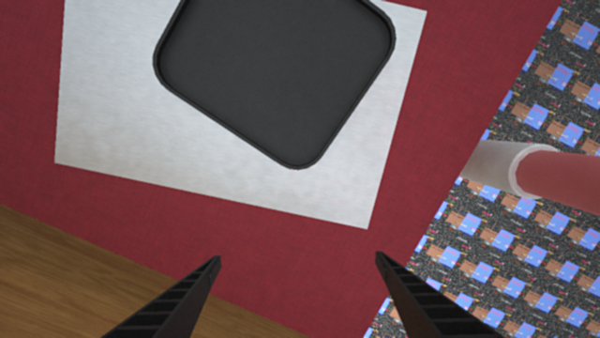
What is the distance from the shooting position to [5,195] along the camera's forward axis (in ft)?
1.488

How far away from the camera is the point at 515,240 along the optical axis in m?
1.441

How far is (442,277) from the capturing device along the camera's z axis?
4.856 feet

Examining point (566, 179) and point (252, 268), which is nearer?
point (566, 179)

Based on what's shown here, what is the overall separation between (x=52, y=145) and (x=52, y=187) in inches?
2.83

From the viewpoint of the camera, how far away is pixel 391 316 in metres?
1.523

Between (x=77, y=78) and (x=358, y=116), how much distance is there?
0.456 m

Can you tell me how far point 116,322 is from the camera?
442 millimetres

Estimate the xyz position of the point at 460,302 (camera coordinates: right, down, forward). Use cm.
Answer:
(92.2, 76.6, 150.5)

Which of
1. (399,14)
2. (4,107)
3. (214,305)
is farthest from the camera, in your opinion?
(214,305)

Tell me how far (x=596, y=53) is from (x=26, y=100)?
2.126 meters

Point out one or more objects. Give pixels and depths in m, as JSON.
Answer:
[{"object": "tray", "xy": [276, 68], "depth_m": 0.412}]

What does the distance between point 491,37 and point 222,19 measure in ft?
1.362

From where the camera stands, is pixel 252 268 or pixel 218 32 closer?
pixel 218 32

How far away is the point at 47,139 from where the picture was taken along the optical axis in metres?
0.437

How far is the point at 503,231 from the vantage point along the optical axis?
143.3cm

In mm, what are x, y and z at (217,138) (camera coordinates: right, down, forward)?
(-137, -50, 434)

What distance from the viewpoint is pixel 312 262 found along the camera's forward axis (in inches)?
18.45
